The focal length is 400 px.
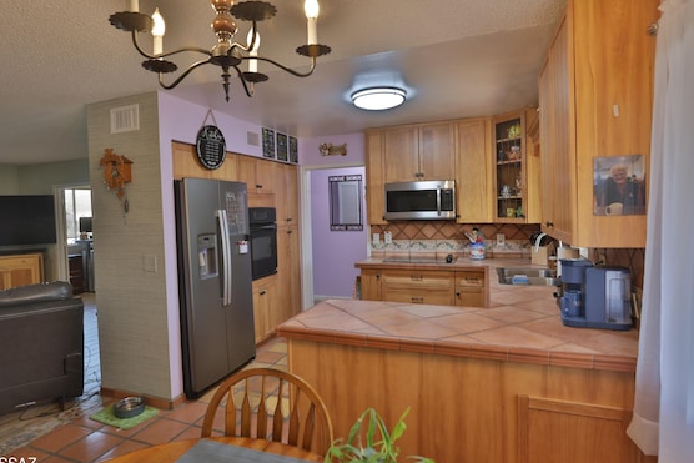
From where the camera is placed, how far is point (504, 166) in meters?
4.04

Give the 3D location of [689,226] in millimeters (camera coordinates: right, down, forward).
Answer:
(951, -15, 1169)

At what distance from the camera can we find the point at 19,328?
260cm

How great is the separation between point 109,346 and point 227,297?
0.95 meters

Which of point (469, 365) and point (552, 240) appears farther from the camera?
point (552, 240)

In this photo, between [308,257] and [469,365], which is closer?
[469,365]

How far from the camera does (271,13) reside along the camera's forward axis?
1.04 m

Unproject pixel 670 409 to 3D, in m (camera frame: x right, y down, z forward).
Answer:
(0.93, 0.51, 1.22)

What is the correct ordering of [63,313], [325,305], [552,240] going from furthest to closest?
[552,240] → [63,313] → [325,305]

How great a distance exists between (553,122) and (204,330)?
268cm

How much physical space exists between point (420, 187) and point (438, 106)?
3.05 ft

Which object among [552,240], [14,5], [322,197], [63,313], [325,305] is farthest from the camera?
[322,197]

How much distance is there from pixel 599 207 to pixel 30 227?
7557mm

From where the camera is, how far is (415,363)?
1.67 meters

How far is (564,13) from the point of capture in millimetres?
1661

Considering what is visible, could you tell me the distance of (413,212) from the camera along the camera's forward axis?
4.27 metres

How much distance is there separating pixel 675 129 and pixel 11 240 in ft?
26.0

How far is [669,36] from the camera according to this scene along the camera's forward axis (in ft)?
4.01

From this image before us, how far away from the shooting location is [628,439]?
1460 millimetres

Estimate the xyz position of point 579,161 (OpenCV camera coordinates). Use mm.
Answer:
(860, -261, 1529)

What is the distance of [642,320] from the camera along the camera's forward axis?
1364 millimetres

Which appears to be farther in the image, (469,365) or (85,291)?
(85,291)

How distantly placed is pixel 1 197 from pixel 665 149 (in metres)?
7.89
